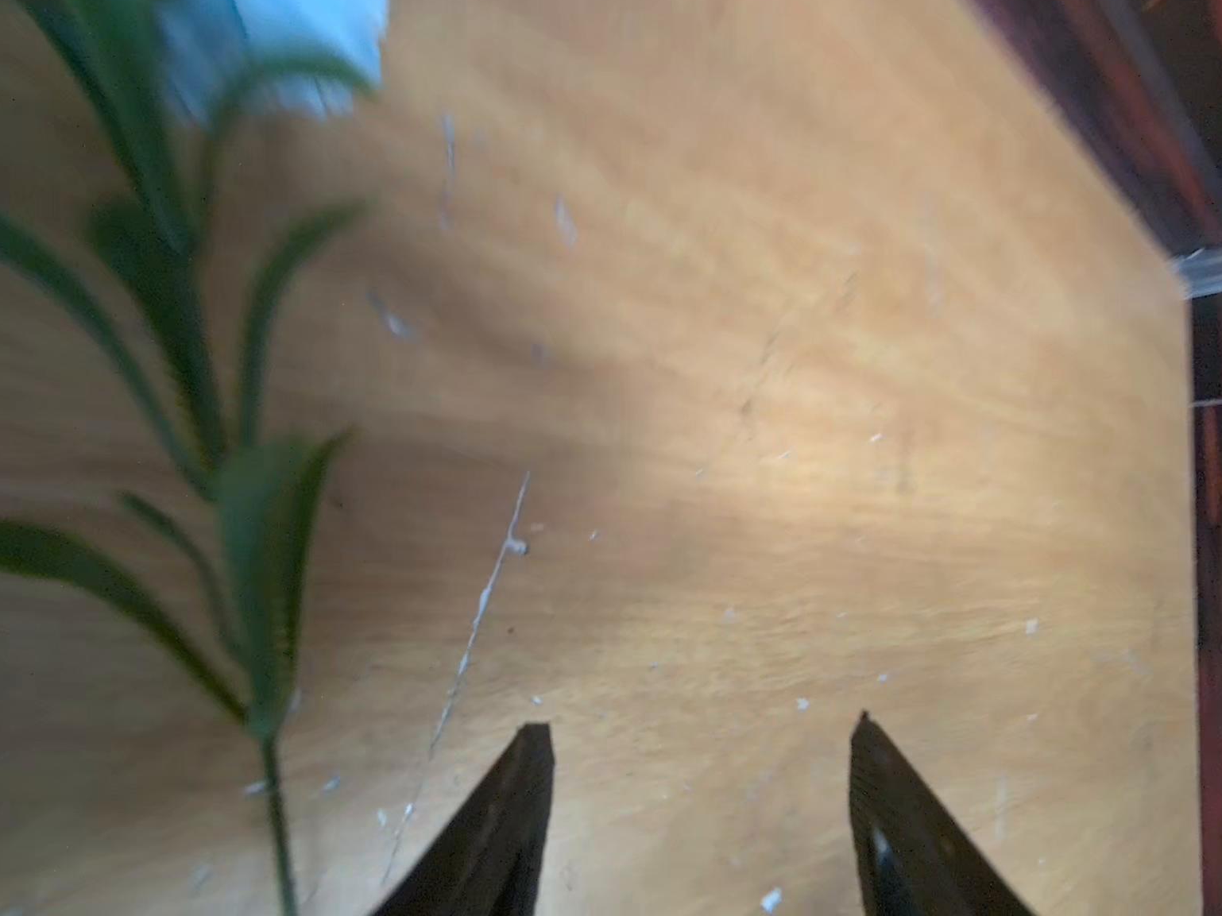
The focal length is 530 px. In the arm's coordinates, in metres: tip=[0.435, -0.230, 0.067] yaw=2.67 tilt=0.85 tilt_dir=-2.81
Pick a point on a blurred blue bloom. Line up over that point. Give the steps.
Blurred blue bloom: at (269, 28)
Going straight down, the gripper lands at: (564, 676)
Offset right in the image ≈ -0.066 m
Offset up in the image ≈ 0.127 m
Image right, in the arm's axes = (cos(yaw), sin(yaw)) = (cos(2.67), sin(2.67)) = (-0.891, 0.454)
Image up, in the arm's axes = (-sin(yaw), cos(yaw)) = (-0.454, -0.891)
Move = offset right × image right + offset up × image up = -0.066 × (-0.891, 0.454) + 0.127 × (-0.454, -0.891) = (0.001, -0.143) m
Target = tip + move = (0.435, -0.230) + (0.001, -0.143) = (0.436, -0.373) m
Length of the move = √(0.001² + (-0.143)²) = 0.143 m
Already lined up (within 0.02 m)? 0.143 ≥ 0.02, so no
